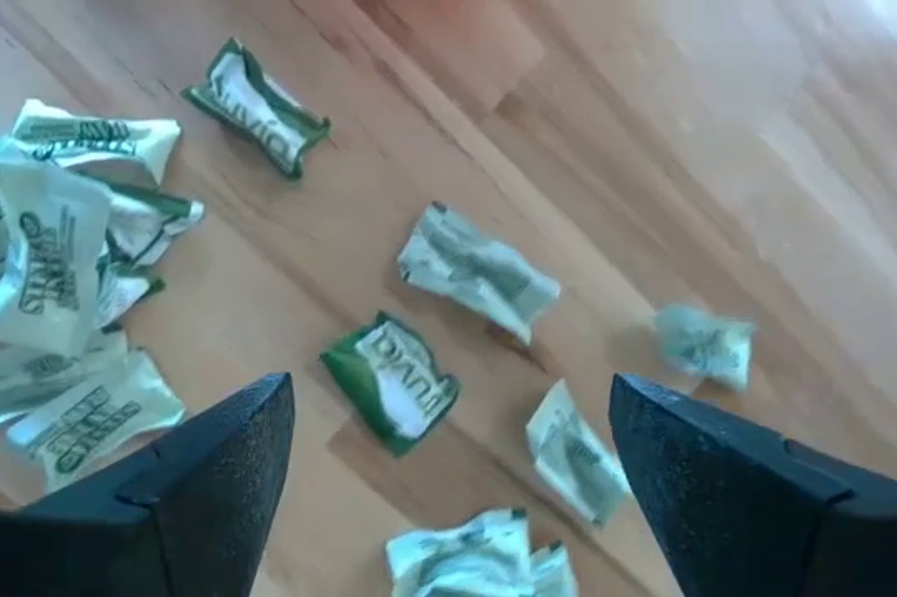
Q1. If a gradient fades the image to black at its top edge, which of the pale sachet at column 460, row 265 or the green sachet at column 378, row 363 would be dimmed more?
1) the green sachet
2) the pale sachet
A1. 2)

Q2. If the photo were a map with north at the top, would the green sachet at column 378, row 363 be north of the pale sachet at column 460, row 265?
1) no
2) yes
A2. 1)

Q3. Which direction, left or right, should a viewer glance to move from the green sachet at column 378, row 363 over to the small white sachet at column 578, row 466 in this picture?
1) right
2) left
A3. 1)

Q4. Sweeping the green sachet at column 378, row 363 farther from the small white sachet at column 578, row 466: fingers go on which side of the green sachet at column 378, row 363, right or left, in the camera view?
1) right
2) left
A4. 1)

